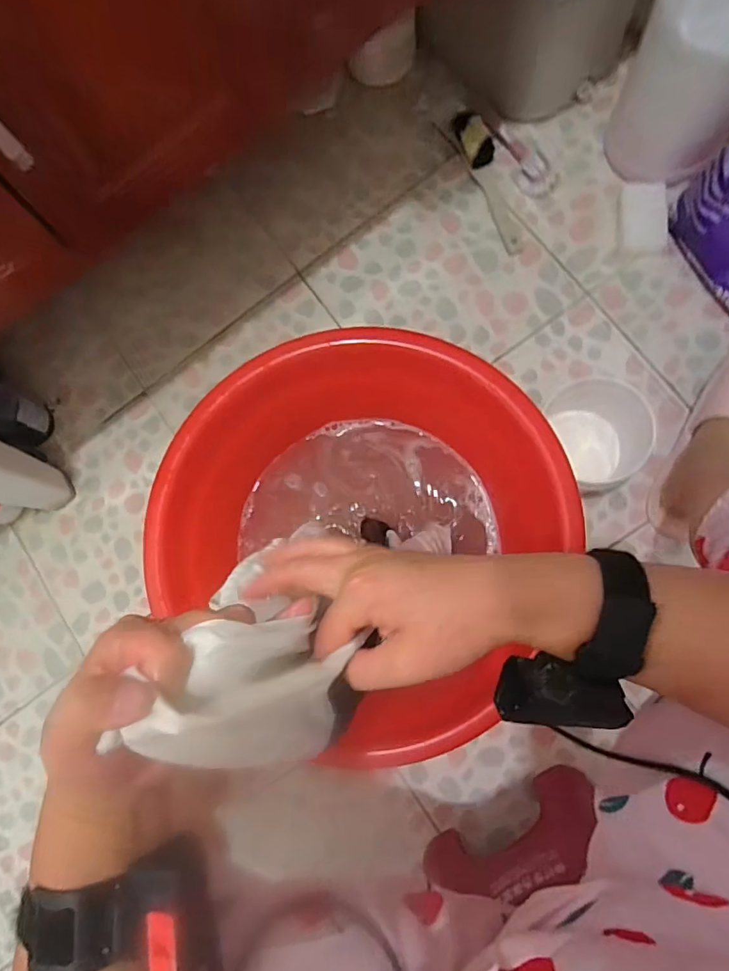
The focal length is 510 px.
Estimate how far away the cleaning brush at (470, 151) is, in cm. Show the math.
Edges: (442, 122), (517, 253)
Real span parallel to the image plane: about 22.6 cm
Span in the image = sqrt((517 - 442)^2 + (253 - 122)^2) = 151 px
Distance = focal length * real span / span in the image = 510 * 22.6 / 151 = 76.3 cm
